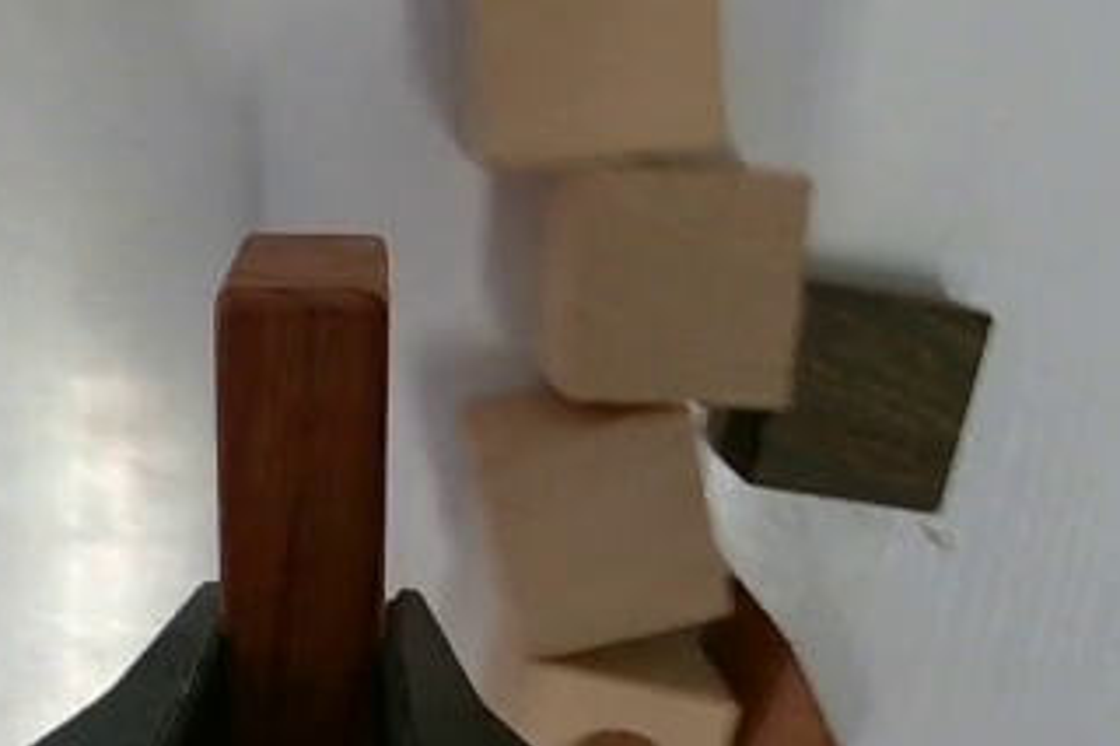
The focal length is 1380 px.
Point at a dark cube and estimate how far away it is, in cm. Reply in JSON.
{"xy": [855, 394], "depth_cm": 19.1}
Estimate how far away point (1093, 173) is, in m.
0.20
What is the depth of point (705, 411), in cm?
20.5
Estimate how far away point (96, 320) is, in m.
0.20
